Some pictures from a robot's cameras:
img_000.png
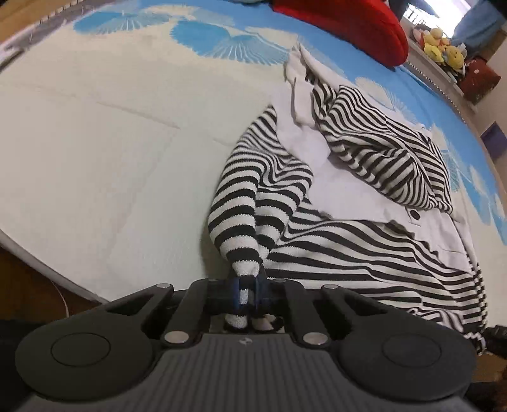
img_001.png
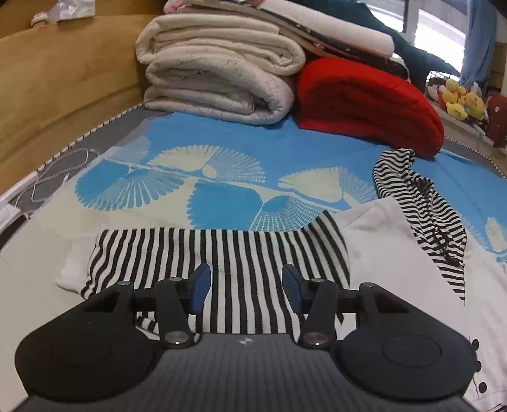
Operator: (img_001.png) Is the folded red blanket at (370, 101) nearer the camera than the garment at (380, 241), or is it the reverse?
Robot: garment
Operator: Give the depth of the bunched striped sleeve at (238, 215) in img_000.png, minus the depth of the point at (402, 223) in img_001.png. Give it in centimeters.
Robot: -21.0
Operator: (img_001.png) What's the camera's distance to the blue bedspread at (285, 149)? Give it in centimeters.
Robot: 59.1
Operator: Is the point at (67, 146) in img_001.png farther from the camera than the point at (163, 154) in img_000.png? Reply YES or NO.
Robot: YES
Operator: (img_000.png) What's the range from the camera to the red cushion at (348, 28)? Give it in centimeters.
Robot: 62.0
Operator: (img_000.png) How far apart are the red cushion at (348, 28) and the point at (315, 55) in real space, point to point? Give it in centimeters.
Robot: 40.0
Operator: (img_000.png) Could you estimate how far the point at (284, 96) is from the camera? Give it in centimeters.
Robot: 32.1
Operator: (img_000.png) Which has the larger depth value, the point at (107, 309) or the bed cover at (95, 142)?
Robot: bed cover at (95, 142)
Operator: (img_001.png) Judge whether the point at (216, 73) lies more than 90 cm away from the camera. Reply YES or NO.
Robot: NO
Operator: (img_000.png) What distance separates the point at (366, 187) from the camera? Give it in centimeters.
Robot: 28.8
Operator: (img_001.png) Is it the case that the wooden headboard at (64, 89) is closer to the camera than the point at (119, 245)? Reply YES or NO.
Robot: NO
